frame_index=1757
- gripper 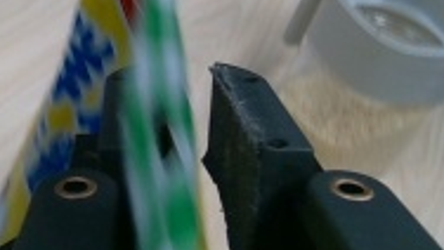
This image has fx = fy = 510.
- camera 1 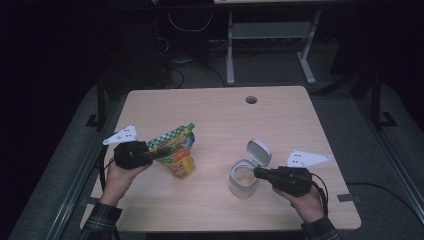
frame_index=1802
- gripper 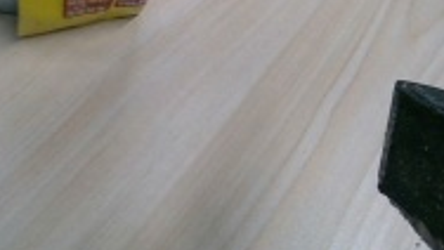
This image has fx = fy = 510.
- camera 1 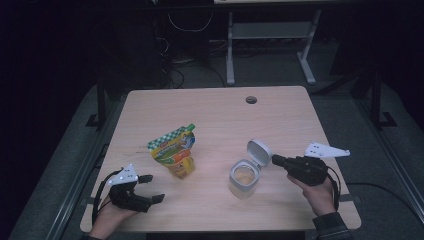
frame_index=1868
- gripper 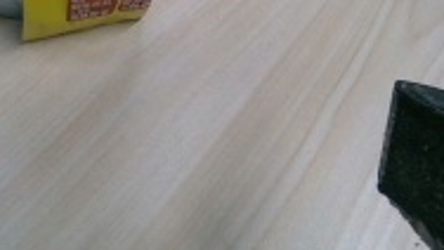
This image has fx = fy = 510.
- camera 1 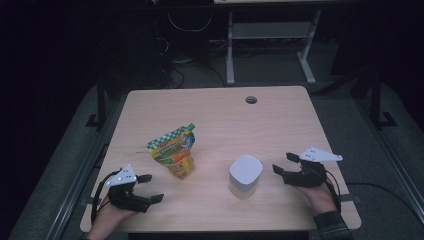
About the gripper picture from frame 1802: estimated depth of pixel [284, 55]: 0.194 m
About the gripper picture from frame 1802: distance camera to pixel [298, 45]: 0.198 m
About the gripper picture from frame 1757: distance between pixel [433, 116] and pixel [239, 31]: 0.154 m
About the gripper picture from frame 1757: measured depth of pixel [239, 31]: 0.416 m
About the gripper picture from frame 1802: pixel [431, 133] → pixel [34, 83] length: 0.116 m
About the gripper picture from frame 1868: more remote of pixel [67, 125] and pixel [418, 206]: Pixel [67, 125]
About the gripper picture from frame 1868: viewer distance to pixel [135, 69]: 0.174 m
